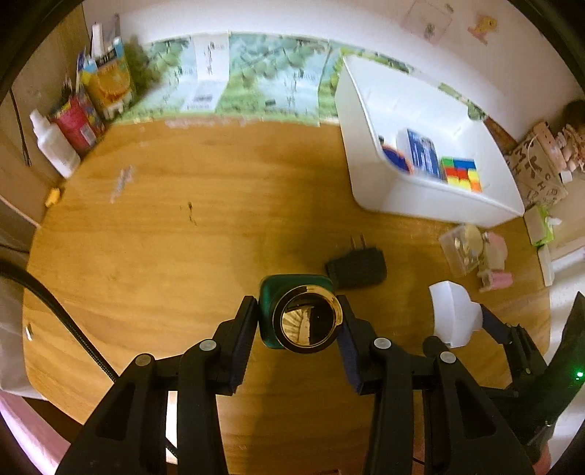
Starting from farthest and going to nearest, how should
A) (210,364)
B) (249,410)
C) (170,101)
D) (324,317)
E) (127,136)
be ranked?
(170,101) → (127,136) → (249,410) → (324,317) → (210,364)

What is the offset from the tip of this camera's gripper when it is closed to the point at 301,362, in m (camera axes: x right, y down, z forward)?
(0.008, 0.075, 0.057)

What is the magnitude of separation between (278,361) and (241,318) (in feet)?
0.389

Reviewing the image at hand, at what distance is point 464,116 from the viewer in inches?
11.90

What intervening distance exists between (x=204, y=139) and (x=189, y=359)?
0.266 meters

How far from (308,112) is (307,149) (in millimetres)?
80

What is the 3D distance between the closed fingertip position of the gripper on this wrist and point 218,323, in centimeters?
9.6

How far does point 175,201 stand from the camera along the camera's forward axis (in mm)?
217

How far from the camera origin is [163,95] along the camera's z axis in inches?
10.68

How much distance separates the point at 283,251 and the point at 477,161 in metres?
0.419

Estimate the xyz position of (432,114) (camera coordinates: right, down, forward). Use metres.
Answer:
(0.274, -0.254, 0.323)

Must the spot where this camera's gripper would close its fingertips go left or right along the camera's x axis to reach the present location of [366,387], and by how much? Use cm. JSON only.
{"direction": "right", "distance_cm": 2.5}

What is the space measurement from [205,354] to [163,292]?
0.151 meters

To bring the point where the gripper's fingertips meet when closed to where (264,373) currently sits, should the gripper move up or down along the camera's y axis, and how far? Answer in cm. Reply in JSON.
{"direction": "down", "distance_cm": 8.3}

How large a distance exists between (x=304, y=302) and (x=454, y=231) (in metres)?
0.253

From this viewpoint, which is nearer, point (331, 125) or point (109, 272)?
point (109, 272)

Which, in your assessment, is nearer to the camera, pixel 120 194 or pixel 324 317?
pixel 324 317

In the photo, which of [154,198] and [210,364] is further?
[154,198]

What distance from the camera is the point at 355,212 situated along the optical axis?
24.6 cm

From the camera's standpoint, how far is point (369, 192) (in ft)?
0.705

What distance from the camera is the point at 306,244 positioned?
0.738 feet

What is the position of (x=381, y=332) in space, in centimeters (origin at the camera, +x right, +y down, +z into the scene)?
(9.2, 9.1, 20.7)

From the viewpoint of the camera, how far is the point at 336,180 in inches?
10.10

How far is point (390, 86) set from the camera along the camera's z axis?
285 millimetres

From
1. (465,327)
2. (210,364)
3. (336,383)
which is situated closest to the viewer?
(210,364)

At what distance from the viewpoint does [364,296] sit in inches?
8.54

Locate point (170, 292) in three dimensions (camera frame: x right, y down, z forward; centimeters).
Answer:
(-11.7, 4.6, 18.8)
